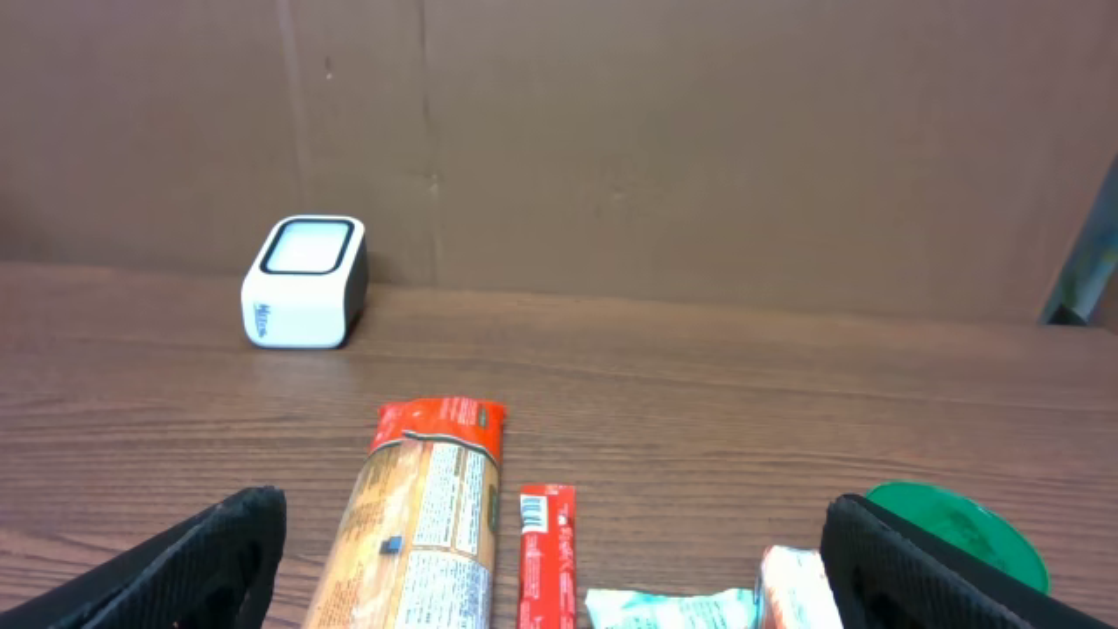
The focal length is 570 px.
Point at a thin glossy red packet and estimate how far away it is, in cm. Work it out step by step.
Pixel: (542, 556)
Edge pixels: (521, 556), (573, 556)
Span in the image = 573 - 521 = 52 px
True span ≈ 2.8 cm
Distance = focal length * true span / span in the image = 570 * 2.8 / 52 = 30.7 cm
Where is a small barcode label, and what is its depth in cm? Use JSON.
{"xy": [533, 504], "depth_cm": 33.8}
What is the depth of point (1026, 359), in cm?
53.5
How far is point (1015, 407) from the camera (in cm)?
46.0
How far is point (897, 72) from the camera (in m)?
0.518
